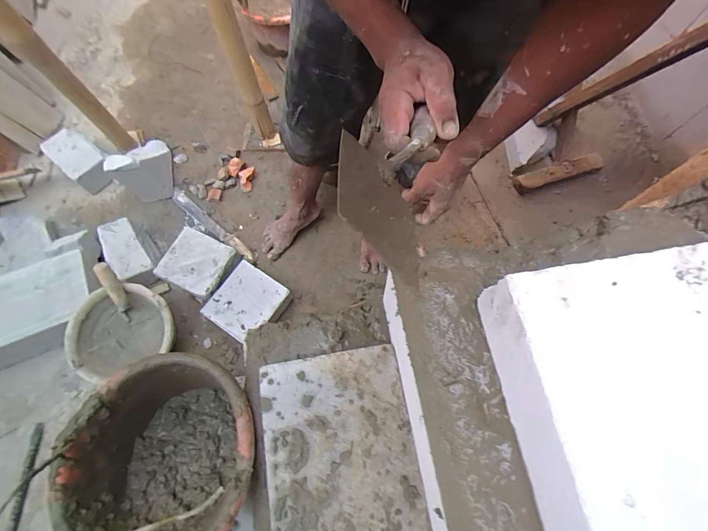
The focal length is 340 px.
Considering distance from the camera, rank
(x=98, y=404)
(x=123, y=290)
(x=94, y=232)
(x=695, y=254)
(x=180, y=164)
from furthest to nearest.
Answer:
(x=180, y=164), (x=94, y=232), (x=123, y=290), (x=98, y=404), (x=695, y=254)

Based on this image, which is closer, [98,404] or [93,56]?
[98,404]

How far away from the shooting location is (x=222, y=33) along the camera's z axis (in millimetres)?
905

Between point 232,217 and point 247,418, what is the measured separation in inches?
32.50

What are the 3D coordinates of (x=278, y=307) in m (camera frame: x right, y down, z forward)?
(-0.233, 0.131, 1.048)

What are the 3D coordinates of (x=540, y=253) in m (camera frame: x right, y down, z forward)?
(0.214, -0.013, 0.390)

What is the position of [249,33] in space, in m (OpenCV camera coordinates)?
(-0.406, -0.904, 1.322)

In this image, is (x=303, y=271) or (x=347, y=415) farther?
(x=303, y=271)

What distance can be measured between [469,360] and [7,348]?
4.529 ft

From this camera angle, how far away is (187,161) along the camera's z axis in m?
1.30

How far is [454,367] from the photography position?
1.068 ft

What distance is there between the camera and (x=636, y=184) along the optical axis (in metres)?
1.39

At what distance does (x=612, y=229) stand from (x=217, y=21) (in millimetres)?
1016

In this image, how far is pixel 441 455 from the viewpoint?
1.041 ft

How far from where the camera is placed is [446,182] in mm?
495

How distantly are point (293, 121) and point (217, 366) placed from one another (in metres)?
0.49

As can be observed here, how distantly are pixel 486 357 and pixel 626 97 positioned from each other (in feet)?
5.55

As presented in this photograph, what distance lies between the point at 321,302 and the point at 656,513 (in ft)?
3.08

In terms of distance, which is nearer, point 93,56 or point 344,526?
point 344,526

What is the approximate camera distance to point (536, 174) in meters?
1.27

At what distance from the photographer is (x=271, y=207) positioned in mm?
1212

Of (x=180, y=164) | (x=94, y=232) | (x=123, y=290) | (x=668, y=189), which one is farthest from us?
(x=180, y=164)

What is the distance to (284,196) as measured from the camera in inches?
48.13
